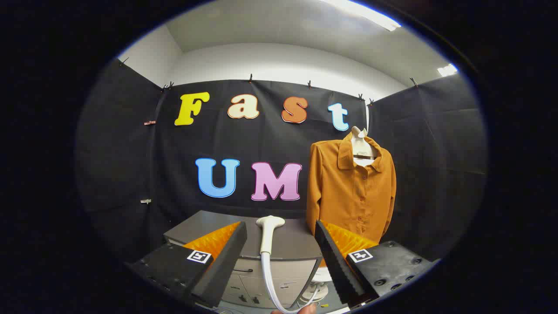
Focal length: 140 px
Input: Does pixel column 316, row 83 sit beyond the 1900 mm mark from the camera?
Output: No.
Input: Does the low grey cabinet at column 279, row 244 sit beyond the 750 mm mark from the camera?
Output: No.
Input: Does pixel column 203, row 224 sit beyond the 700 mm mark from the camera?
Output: No.
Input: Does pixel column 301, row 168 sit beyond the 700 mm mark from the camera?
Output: Yes.
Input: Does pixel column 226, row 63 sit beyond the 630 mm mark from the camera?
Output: Yes.
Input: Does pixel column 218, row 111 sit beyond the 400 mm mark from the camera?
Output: Yes.
